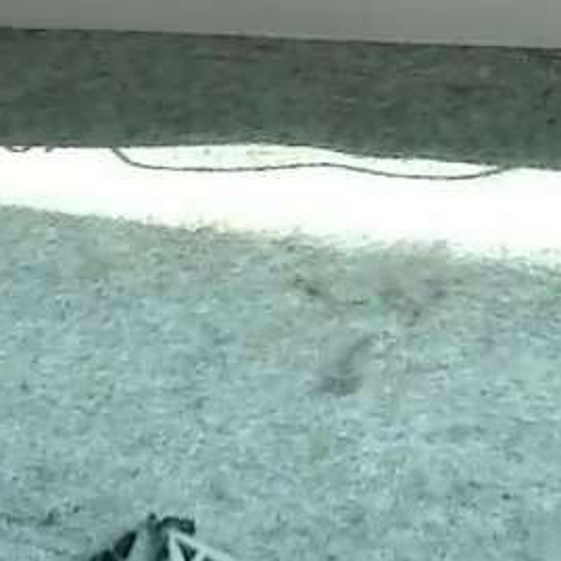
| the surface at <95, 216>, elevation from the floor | 0.0 centimeters |
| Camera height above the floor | 20.0 centimeters |
